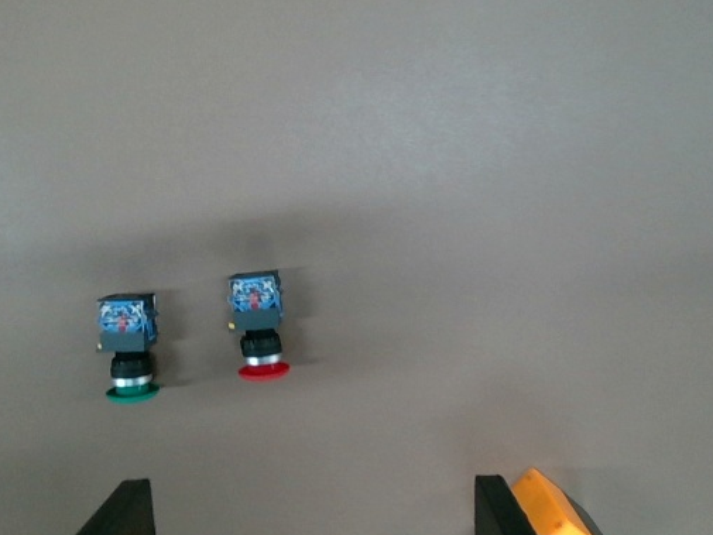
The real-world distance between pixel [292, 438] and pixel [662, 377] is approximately 12.0 in.
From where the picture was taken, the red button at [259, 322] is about 15.8 in away.
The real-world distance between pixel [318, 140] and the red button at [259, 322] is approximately 5.6 in.
